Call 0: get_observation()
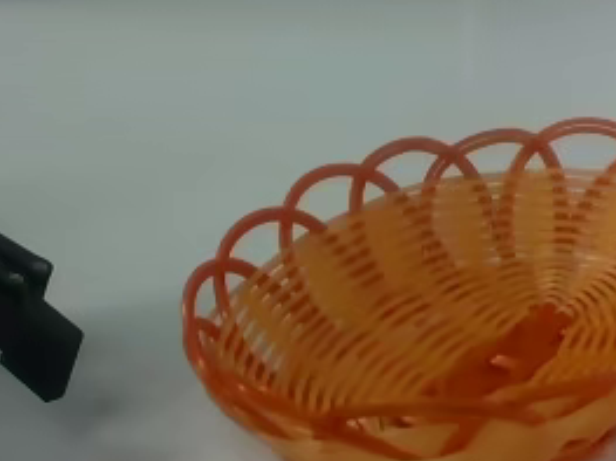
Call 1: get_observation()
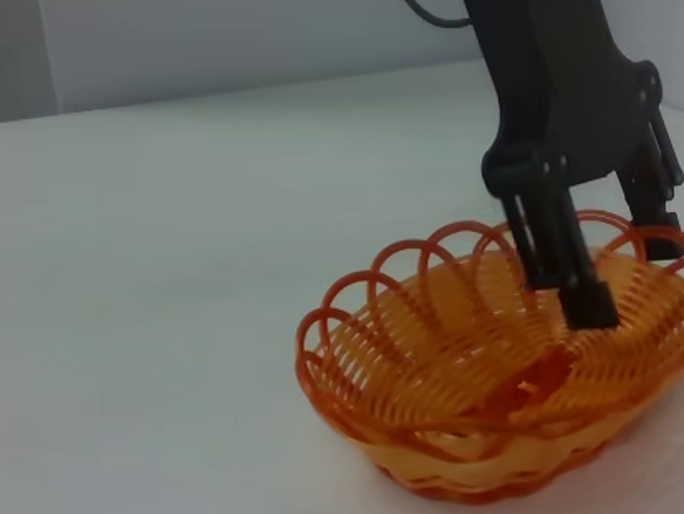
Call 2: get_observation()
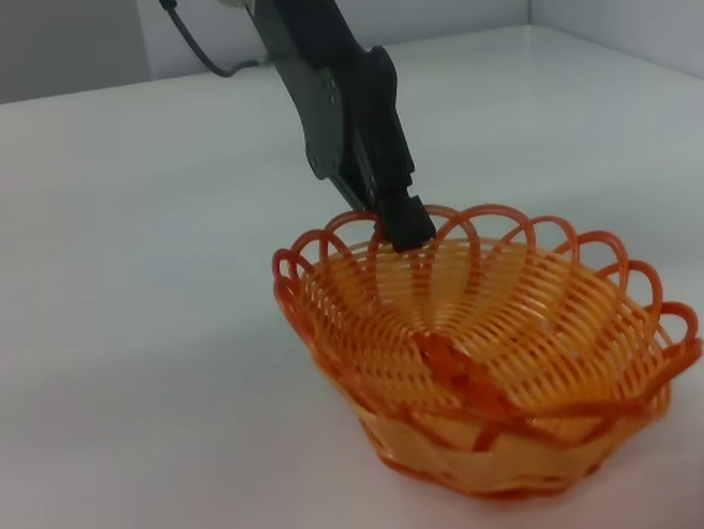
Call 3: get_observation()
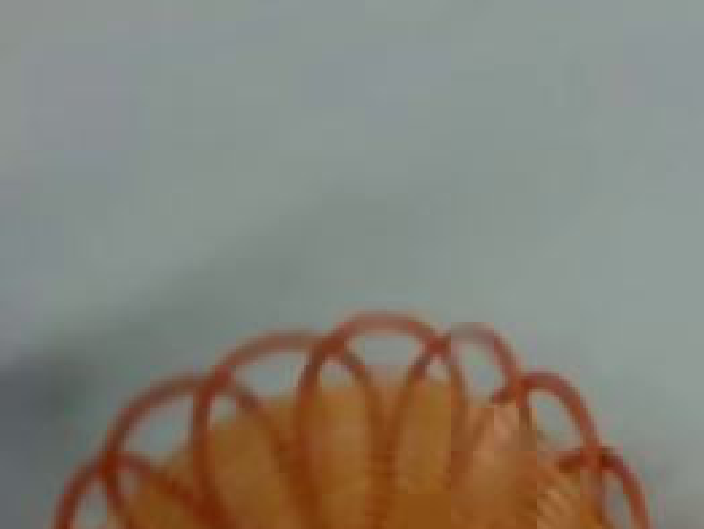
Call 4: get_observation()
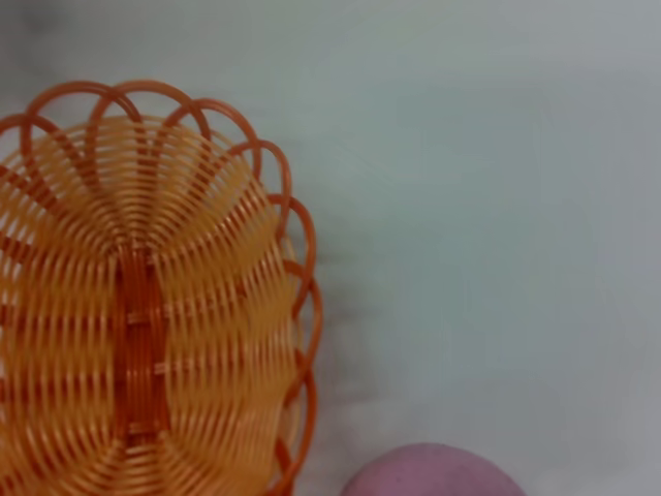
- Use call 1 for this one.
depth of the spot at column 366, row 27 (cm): 86
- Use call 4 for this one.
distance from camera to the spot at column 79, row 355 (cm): 22
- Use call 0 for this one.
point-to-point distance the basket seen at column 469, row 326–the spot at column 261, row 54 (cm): 30
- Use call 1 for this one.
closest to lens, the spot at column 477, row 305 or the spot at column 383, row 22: spot at column 477, row 305
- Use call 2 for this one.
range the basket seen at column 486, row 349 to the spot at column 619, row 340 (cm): 5
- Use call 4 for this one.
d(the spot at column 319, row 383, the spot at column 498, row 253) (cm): 10
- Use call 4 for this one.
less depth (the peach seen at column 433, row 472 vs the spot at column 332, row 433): peach seen at column 433, row 472
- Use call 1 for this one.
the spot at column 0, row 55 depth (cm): 108
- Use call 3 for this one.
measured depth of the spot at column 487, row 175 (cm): 50
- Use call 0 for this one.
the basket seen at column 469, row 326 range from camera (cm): 40
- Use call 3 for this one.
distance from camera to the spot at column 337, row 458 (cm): 39
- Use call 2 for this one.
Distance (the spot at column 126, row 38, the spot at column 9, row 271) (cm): 71
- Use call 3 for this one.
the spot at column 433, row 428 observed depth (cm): 37
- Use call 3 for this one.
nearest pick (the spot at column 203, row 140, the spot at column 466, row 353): spot at column 466, row 353
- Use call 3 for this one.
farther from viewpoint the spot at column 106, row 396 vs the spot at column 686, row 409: spot at column 106, row 396
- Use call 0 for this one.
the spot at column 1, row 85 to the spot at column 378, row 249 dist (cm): 30
